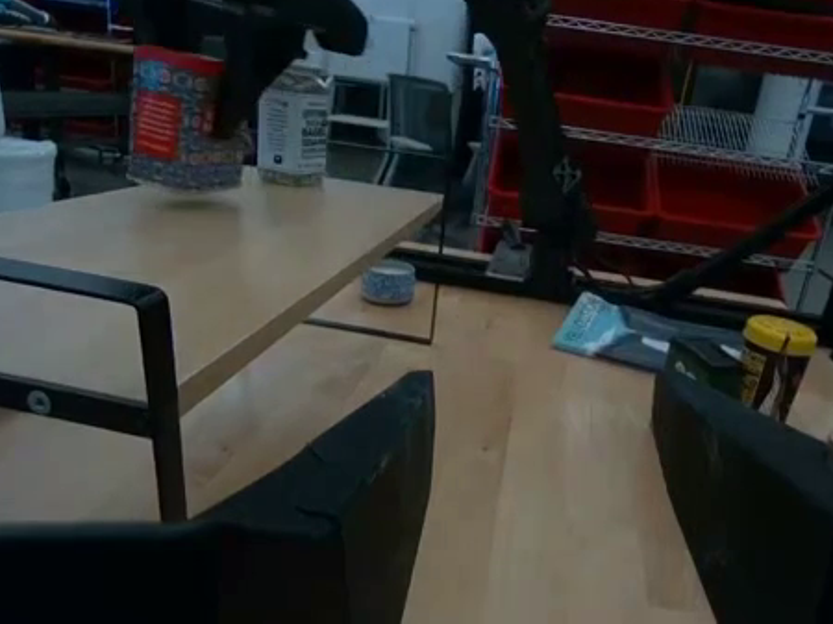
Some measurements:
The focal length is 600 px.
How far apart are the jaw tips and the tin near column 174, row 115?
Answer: 337 mm
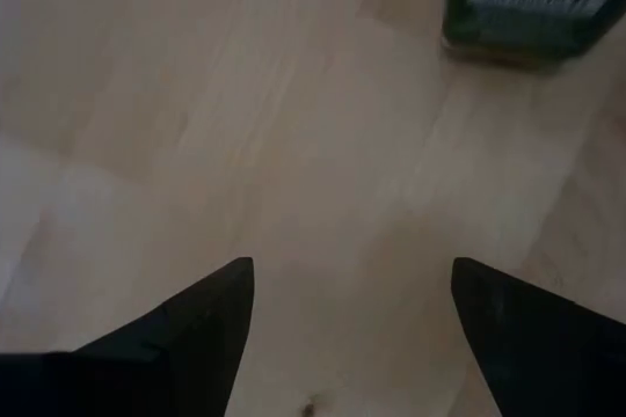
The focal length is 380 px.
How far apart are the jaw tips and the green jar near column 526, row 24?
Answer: 86 mm
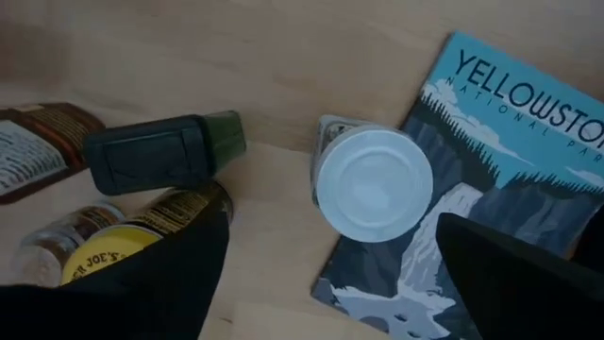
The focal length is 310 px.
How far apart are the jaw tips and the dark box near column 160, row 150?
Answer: 86 mm
